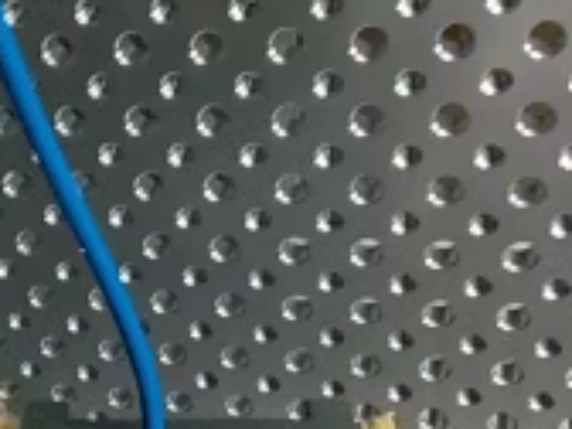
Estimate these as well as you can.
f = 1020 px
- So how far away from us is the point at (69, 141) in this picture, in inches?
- About 11.1in.
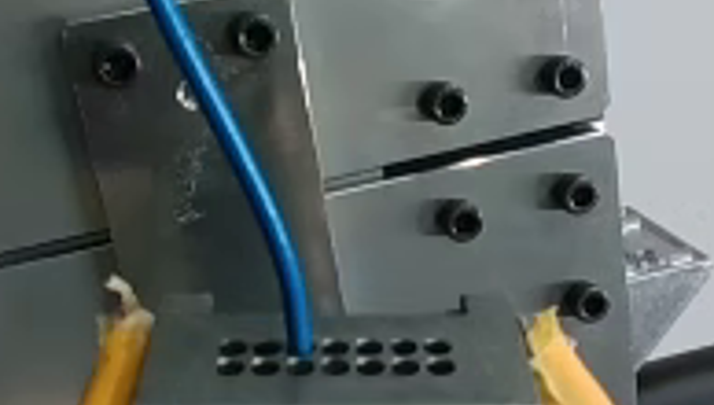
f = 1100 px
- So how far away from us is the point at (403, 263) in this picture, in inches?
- About 10.7in.
